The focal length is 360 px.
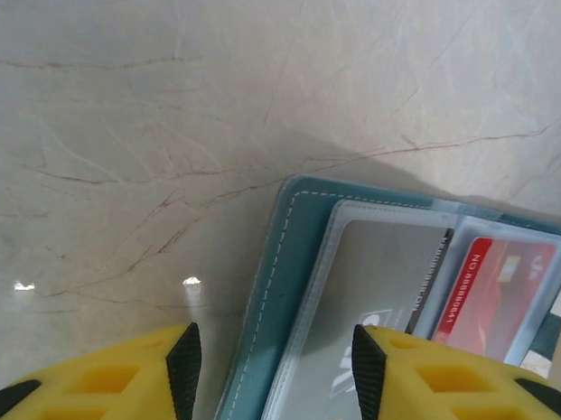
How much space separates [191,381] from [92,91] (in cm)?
7.0

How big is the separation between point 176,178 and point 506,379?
78 millimetres

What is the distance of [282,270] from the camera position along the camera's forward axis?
0.091 meters

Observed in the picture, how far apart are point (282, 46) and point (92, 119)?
0.046 m

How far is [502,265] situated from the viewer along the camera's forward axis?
0.130 m

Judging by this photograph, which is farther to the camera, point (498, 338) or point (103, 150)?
point (498, 338)

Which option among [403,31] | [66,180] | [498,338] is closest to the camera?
[66,180]

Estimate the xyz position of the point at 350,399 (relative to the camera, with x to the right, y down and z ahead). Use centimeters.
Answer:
(2.4, 6.6, 12.2)

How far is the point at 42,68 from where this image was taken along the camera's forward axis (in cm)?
6.7

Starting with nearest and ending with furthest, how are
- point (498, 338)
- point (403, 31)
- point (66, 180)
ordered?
point (66, 180) → point (403, 31) → point (498, 338)

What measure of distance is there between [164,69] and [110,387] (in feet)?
0.220

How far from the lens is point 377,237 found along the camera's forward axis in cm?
10.1

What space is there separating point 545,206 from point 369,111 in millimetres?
102

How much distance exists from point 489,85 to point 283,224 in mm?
84

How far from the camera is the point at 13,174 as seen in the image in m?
0.071

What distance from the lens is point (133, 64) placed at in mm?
73

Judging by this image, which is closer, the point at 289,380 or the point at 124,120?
the point at 124,120

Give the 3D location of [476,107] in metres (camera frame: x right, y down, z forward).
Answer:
(0.063, -0.033, 0.115)

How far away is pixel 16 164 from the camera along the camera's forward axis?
2.78 inches

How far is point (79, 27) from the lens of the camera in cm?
6.7

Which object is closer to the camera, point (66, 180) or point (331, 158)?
point (66, 180)

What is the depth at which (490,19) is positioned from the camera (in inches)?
4.16

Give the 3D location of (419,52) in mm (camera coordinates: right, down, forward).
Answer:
(39, -44, 100)
